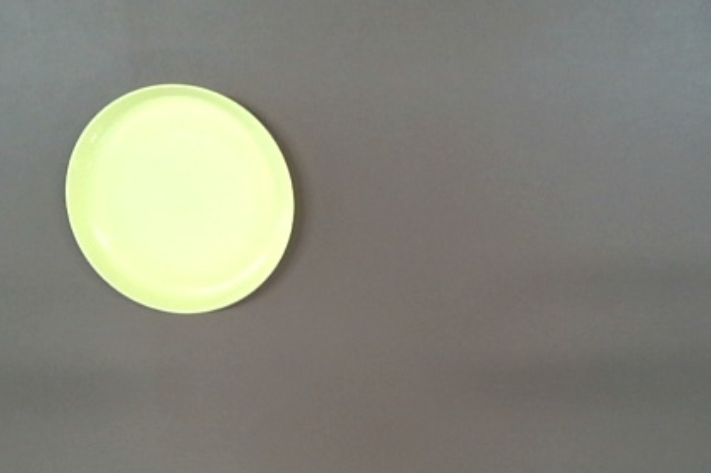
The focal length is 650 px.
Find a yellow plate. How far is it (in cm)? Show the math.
Pixel: (179, 191)
Edges: (180, 85), (180, 312)
Size in the image = 312 - 85 = 227 px
Real size ≈ 18.6 cm
Distance from the camera = focal length × real size / size in the image = 650 × 18.6 / 227 = 53.3 cm
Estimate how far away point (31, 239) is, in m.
0.56
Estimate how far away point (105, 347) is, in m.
0.58
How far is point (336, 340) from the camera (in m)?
0.58
